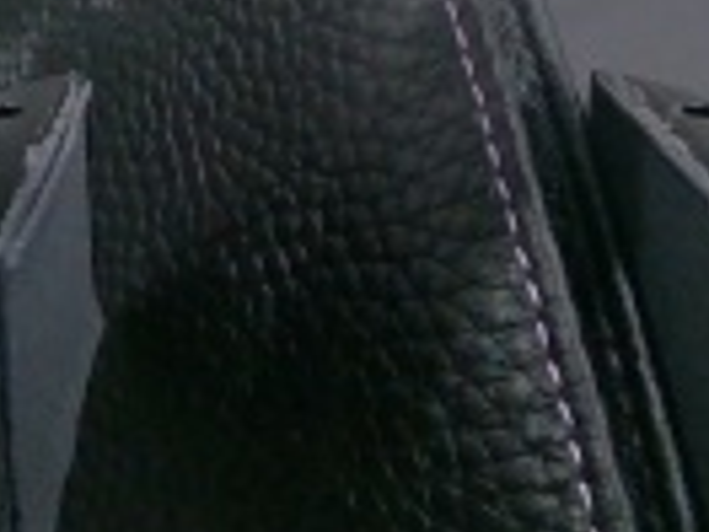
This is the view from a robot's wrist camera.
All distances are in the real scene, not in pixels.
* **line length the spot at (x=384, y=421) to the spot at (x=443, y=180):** 19 millimeters
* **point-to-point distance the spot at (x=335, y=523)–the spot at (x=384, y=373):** 12 millimeters
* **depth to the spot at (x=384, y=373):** 91 millimeters
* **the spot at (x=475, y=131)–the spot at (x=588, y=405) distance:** 23 millimeters
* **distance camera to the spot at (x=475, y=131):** 92 millimeters
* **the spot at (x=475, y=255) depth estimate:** 90 millimeters
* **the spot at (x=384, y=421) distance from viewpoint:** 90 millimeters
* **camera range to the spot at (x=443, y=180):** 93 millimeters
